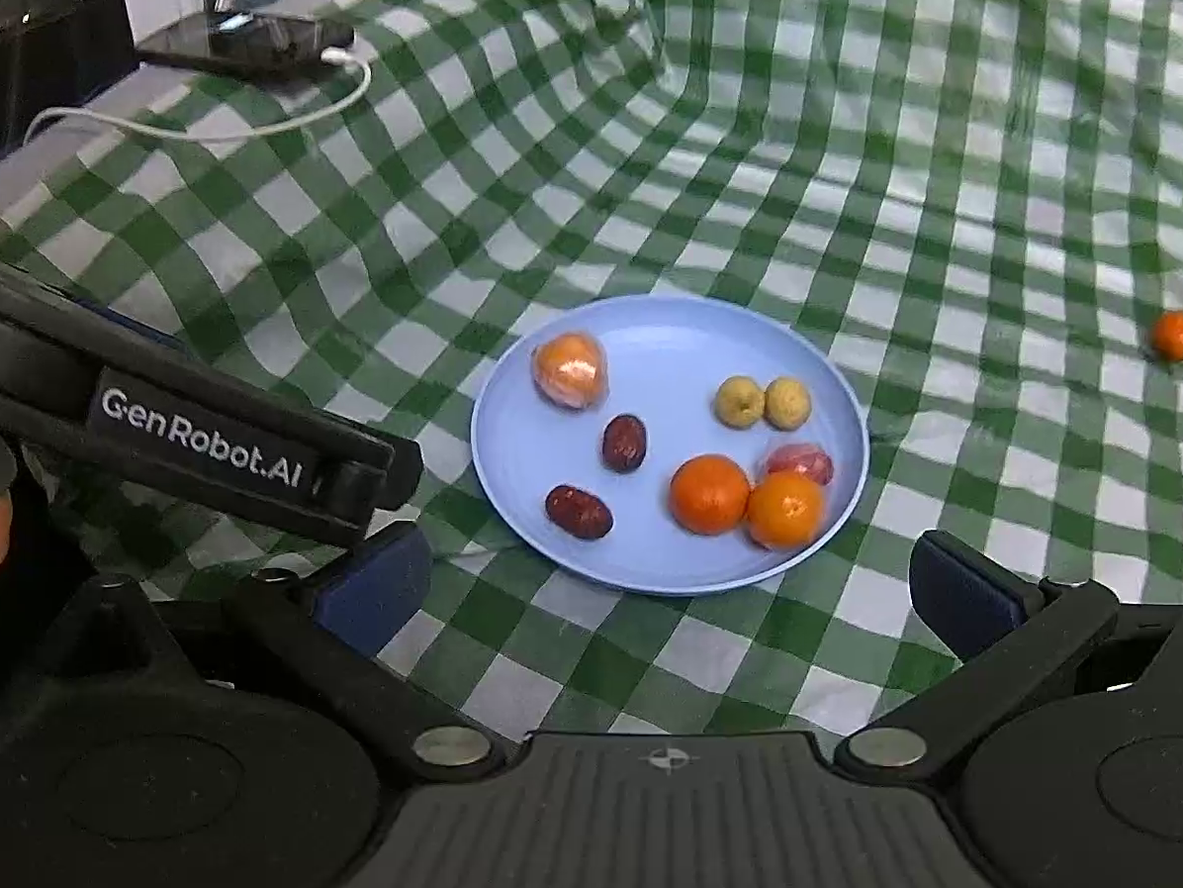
In this photo, the way the light blue plate located at x=675, y=349 must go, left or right, to reach the phone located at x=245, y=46 is left.
The horizontal direction the yellow-green round fruit located at x=740, y=403 must move in the image to reach the phone is left.
Sliding the phone over to the light blue plate located at x=675, y=349 would move it in the image in this vertical direction: down.
the on-screen vertical direction for getting the phone to the yellow-green round fruit located at x=740, y=403 is down
